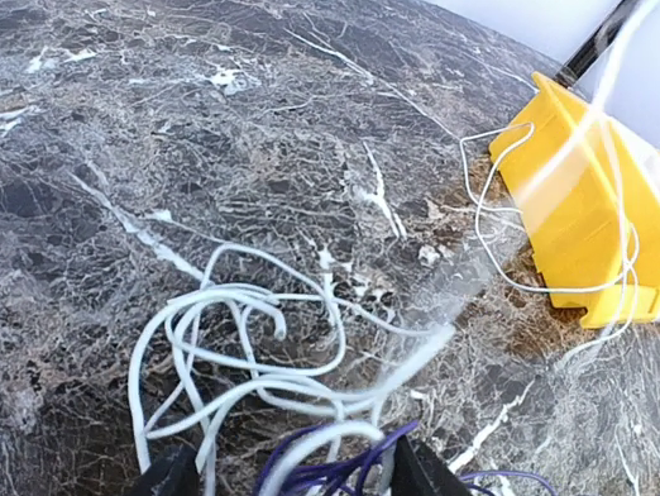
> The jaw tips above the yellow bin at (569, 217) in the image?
No.
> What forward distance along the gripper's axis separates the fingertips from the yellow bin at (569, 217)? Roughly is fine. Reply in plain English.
Only counting the approach direction, the yellow bin at (569, 217) is forward of the fingertip plane by 16 centimeters.
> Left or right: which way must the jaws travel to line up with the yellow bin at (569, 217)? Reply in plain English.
The yellow bin at (569, 217) is positioned to the gripper's right.
